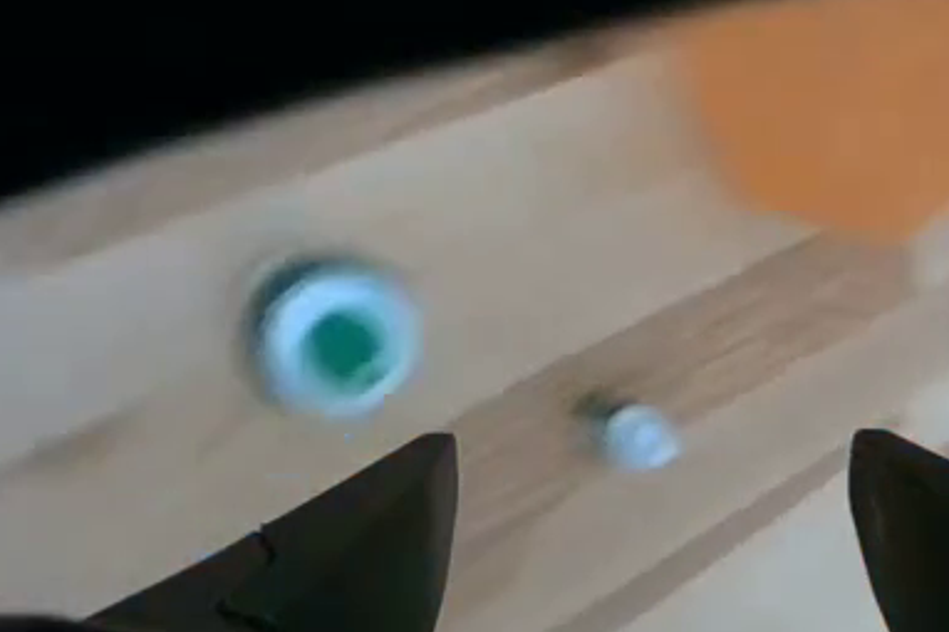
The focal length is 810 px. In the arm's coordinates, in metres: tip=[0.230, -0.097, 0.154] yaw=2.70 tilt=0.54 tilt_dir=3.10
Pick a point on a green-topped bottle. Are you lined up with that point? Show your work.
Green-topped bottle: pixel (338, 343)
Where the gripper would land: (370, 326)
Error right in the image ≈ -0.030 m
Error up in the image ≈ 0.011 m, ignoring height (the point only appears below the landing spot because of the viewpoint)
Image right, in the arm's axes = (cos(yaw), sin(yaw)) = (cos(2.70), sin(2.70)) = (-0.904, 0.427)
Image up, in the arm's axes = (-sin(yaw), cos(yaw)) = (-0.427, -0.904)
Move = error right × image right + error up × image up = -0.030 × (-0.904, 0.427) + 0.011 × (-0.427, -0.904) = (0.022, -0.023) m
Target = tip + move = (0.230, -0.097) + (0.022, -0.023) = (0.252, -0.120) m
Length of the move = √(0.022² + (-0.023)²) = 0.032 m
Lined up (within 0.02 m)? 0.032 ≥ 0.02, so no
